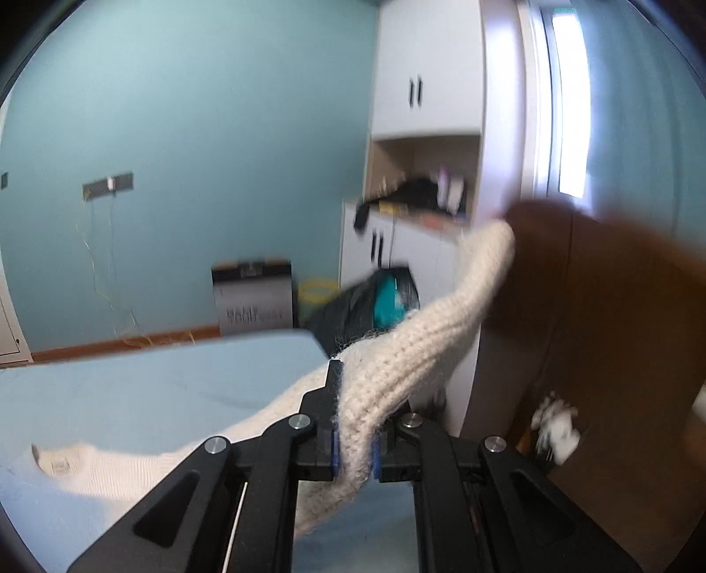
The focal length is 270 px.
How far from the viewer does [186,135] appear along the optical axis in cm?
94.4

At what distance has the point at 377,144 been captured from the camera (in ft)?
4.47

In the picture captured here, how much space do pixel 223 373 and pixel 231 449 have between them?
0.53m

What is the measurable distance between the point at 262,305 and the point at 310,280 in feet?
1.10

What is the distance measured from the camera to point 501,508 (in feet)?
0.14

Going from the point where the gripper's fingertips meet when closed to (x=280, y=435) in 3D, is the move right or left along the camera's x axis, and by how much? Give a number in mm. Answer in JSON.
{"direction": "left", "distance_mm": 23}

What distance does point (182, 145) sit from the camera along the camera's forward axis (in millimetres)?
957

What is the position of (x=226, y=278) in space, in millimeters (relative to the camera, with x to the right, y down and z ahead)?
(-648, -111, 1249)

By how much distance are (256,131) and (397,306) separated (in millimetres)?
1092

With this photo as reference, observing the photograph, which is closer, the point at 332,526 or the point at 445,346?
the point at 445,346

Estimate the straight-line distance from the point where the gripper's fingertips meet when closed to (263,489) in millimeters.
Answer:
84

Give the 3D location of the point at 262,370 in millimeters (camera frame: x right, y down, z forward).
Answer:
(-203, 150, 549)

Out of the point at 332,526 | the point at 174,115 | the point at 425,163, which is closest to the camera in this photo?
the point at 332,526

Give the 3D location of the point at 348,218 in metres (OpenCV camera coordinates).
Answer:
(-0.041, -0.437, 1.408)

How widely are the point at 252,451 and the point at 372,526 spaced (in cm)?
34.9

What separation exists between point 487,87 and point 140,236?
1732 millimetres

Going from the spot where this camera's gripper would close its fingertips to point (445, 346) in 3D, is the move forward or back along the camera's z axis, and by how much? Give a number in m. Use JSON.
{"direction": "back", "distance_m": 0.031}

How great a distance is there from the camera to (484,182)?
0.95 metres

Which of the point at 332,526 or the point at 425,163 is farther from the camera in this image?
the point at 425,163

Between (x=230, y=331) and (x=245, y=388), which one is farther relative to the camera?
(x=230, y=331)

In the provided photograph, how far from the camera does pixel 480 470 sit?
0.06m

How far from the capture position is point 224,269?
4.036 feet

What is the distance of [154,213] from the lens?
1029mm

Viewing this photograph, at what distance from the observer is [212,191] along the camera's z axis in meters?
1.13

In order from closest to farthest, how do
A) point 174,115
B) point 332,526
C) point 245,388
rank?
point 332,526
point 245,388
point 174,115

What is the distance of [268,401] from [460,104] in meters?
1.24

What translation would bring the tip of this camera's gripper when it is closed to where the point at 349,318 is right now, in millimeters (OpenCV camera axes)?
(-23, 23, 784)
